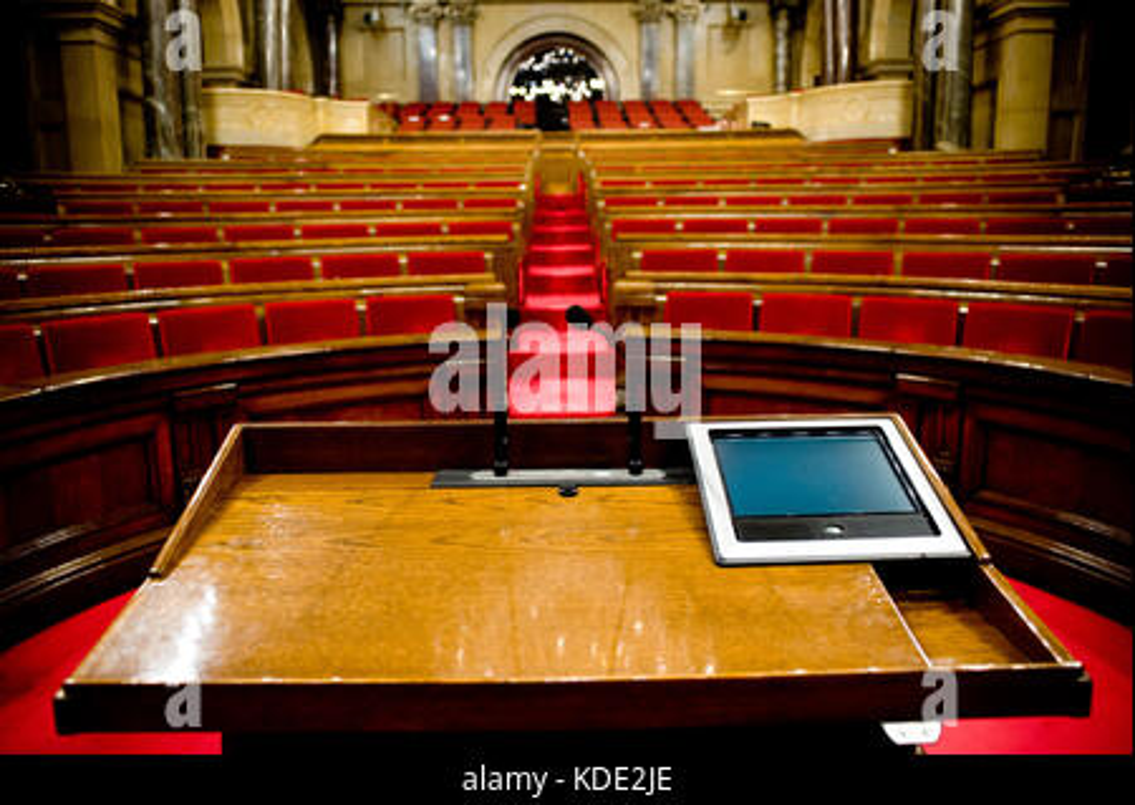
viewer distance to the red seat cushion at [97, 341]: 4.54m
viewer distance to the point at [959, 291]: 4.94m
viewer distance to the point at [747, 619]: 2.05m
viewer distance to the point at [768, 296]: 5.26m
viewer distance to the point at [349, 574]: 2.19m
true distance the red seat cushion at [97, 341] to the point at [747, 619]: 3.67m
